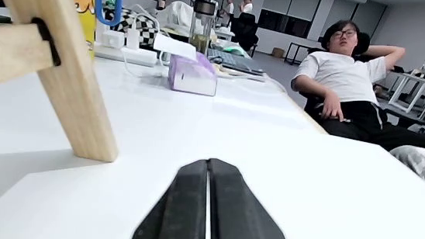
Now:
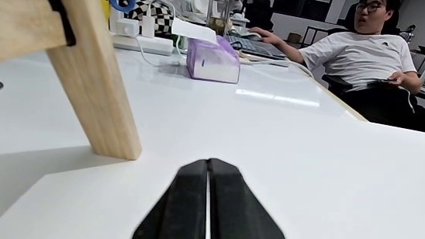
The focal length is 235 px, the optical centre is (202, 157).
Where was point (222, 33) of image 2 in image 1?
[202, 49]
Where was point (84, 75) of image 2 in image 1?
[67, 89]
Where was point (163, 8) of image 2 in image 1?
[148, 22]
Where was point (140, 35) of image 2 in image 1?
[125, 46]
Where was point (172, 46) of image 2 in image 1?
[155, 58]
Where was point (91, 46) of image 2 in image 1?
[74, 67]
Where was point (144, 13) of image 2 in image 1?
[130, 26]
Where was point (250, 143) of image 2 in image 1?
[217, 151]
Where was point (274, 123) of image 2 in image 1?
[242, 134]
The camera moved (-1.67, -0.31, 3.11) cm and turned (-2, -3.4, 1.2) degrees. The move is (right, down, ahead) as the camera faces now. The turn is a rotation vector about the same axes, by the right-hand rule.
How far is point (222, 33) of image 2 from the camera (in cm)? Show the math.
Same point in image 1: (202, 49)
Lens distortion: small
With the camera's turn undone = (202, 49) rotated by (2, 3.4, -1.2) degrees = (214, 39)
Shift in x = 214 − 222 = -8 px, too small to triangulate
Depth by eye ≈ 68.8 cm
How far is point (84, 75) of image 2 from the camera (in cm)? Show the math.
Same point in image 1: (67, 89)
Lens distortion: small
With the camera's turn undone = (67, 89) rotated by (2, 3.4, -1.2) degrees = (82, 85)
Shift in y = 85 − 75 = 10 px
Pixels from centre = 85 − 157 = -72 px
Depth = (focal length × move down − pixels from centre × move ahead) ÷ shift = (235 × (-0.31) − (-72) × 3.11) ÷ 10 = (-72.85 − (-223.92)) ÷ 10 = 151.07 ÷ 10 = 15.1 cm
